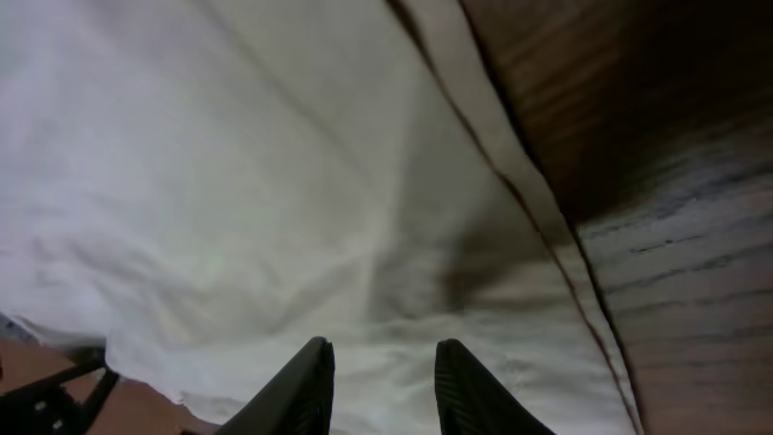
find the forward offset of the cloth at x=274, y=191 from the fingertips along the gripper's pointing direction
a. 17.8 cm
b. 9.0 cm
c. 4.6 cm
Answer:
c.
Is the cloth at x=274, y=191 sitting left or right of the fingertips?
a. left
b. right
Answer:
a.
Teleop question: on the wrist feed, do I drive up or down to aim at the cloth at x=274, y=191?
a. up
b. down
Answer:
a.
